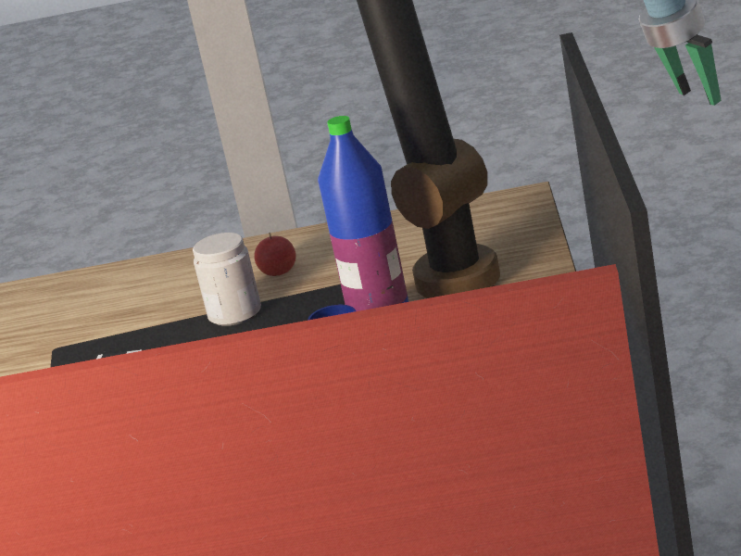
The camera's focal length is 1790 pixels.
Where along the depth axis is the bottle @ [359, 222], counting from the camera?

2.41 m

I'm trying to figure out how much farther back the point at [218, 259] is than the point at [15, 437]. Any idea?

0.54 m

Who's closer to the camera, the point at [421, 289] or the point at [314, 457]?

the point at [314, 457]

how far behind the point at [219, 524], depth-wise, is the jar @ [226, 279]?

0.50 m

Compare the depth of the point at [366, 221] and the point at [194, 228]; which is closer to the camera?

the point at [366, 221]

